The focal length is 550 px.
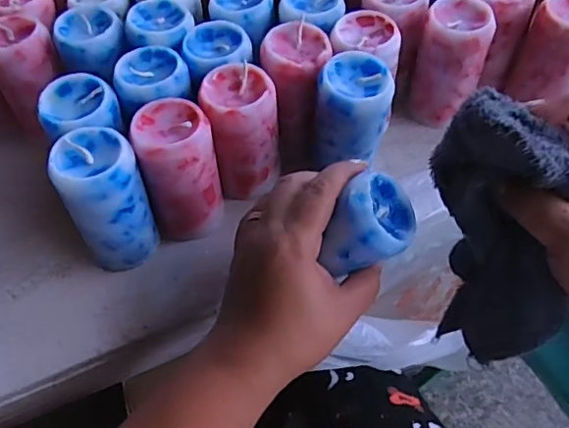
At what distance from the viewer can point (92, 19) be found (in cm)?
41.4

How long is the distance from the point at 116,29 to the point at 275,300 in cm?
24.7

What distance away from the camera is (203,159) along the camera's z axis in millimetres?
353

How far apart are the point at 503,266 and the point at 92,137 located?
0.256 m

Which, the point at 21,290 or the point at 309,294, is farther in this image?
the point at 21,290

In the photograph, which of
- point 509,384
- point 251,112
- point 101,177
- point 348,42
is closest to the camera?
point 101,177

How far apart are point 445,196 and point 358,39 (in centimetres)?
14.5

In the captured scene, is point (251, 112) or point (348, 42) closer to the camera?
point (251, 112)

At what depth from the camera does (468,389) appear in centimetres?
108.8

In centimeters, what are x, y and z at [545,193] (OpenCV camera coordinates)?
(13.1, -1.0, 27.6)

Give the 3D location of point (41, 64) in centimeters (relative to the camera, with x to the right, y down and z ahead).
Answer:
(-18.0, -11.1, 40.7)

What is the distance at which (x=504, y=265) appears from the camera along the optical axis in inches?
11.99

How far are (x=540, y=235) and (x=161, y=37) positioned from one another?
0.285 meters

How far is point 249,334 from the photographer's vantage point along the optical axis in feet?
0.942

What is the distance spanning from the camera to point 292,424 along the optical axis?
1.644 ft

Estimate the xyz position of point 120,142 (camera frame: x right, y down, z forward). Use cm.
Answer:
(-10.1, -4.4, 33.6)

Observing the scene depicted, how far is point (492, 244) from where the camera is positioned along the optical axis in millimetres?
306

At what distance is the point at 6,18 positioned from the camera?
417 millimetres

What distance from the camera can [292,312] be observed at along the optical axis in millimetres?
287

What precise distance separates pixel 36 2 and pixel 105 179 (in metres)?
0.203

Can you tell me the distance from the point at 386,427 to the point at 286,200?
0.250 meters

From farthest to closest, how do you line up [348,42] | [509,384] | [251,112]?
[509,384], [348,42], [251,112]
